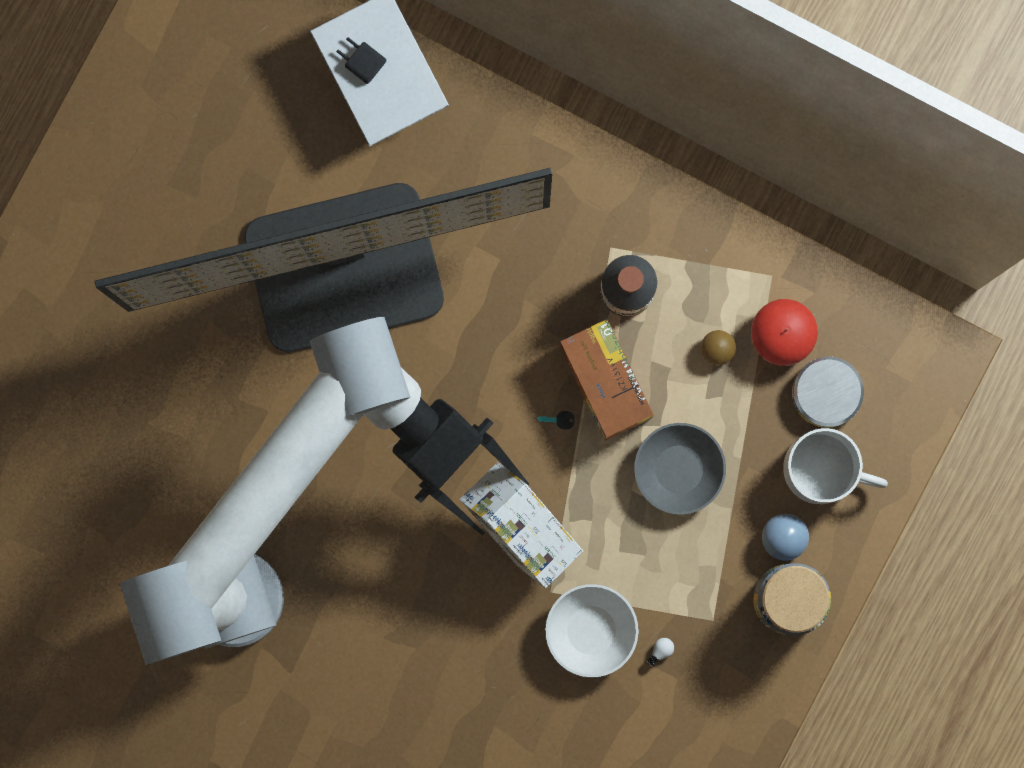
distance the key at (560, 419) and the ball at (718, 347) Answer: 0.21m
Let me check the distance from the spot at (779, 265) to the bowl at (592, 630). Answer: 0.50m
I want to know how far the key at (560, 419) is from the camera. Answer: 4.26m
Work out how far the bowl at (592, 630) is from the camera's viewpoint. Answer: 4.24m
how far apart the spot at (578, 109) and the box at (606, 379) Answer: 1.07m
